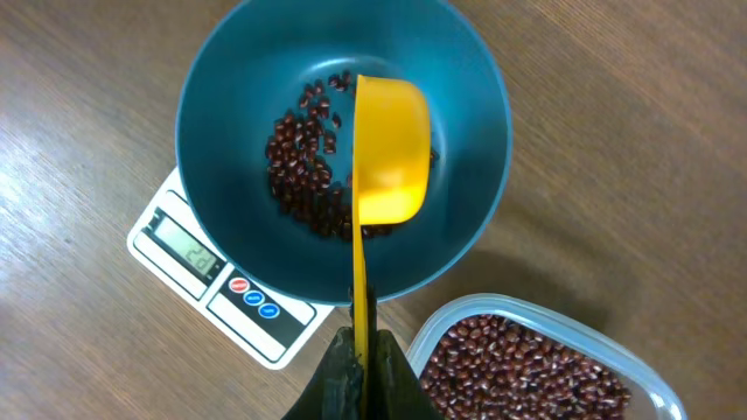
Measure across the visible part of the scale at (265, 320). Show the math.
Real span ≈ 15.4 cm
Edge pixels: (147, 205), (303, 343)
Apparent span = sqrt((303 - 147)^2 + (343 - 205)^2) = 208 px
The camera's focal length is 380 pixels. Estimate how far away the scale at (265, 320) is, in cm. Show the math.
Depth = focal length * real span / apparent span = 380 * 15.4 / 208 = 28.1 cm
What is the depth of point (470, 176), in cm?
21.6
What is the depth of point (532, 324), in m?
0.217
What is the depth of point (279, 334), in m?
0.274
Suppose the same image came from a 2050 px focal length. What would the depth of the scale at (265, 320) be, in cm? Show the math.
Depth = focal length * real span / apparent span = 2050 * 15.4 / 208 = 151.8 cm
